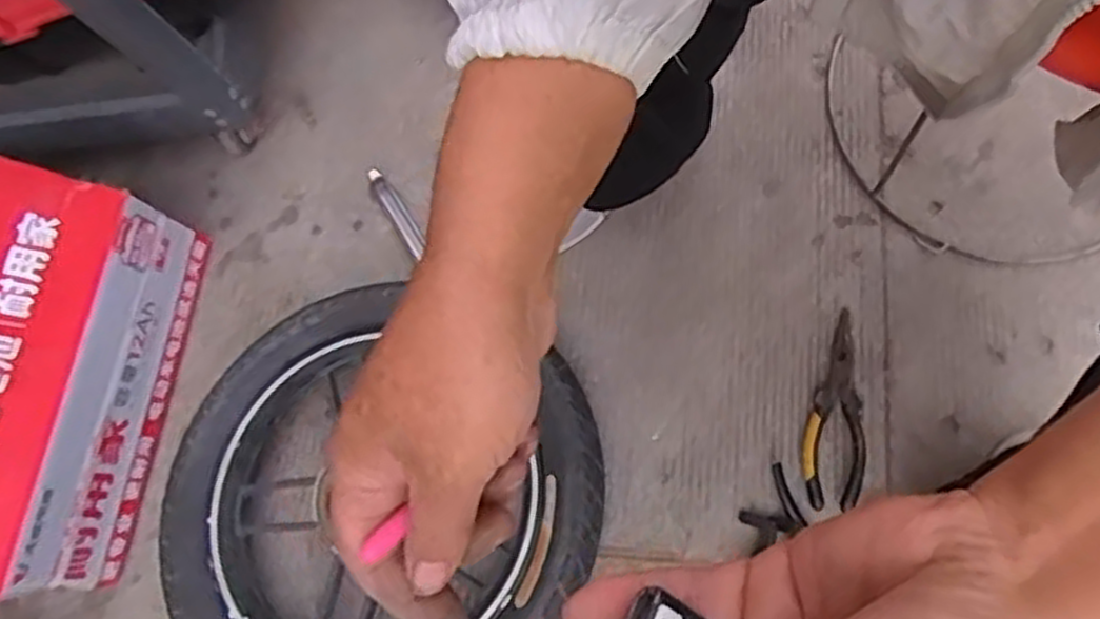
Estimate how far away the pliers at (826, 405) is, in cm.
73.3
